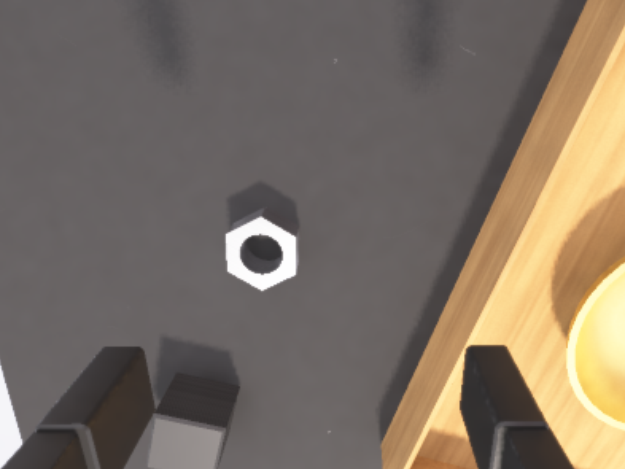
the block left or right of hand: left
the nut separation from fingertips (metres): 0.09
pixel <555, 431> ahead of fingertips along the tool axis (metres): 0.09
fingertip approach offset of the block (metres): 0.06
pixel <555, 431> L-R distance from jaws (metres; use signs: + is right): 0.11
gripper line to the block, vertical (wrist cam) (metres; use signs: + is down): 0.07
